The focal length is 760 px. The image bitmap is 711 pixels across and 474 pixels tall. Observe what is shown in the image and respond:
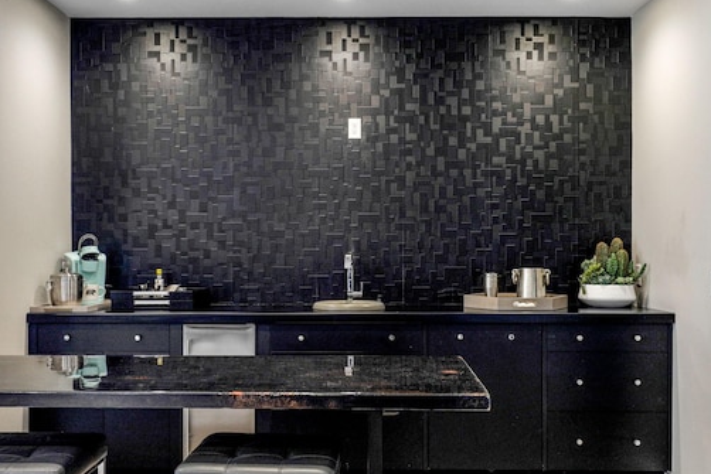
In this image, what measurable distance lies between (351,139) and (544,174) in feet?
3.81

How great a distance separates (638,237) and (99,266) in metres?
3.11

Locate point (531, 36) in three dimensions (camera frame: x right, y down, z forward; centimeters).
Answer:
(105, -119, 457)

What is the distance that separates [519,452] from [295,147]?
83.5 inches

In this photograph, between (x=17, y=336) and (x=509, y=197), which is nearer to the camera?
(x=17, y=336)

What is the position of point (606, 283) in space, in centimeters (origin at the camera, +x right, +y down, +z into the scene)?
(138, 26, 422)

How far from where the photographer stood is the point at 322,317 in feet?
12.9

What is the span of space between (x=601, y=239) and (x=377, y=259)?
4.36 feet

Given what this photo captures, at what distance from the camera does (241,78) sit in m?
4.52

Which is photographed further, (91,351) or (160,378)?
(91,351)

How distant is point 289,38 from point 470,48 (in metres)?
1.08

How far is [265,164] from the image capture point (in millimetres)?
4526

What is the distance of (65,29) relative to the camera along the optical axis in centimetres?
446

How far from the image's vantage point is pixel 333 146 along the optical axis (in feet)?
14.9

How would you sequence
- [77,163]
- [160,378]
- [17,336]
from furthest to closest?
[77,163] → [17,336] → [160,378]

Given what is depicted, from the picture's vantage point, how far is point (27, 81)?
3.92m

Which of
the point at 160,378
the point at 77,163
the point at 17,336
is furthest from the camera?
the point at 77,163

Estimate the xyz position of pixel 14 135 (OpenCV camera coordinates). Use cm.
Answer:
(-171, -51, 377)

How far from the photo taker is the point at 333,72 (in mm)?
4537

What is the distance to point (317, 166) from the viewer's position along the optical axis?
4529 mm

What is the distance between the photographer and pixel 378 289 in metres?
4.53

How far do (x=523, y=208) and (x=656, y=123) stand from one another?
2.81 feet
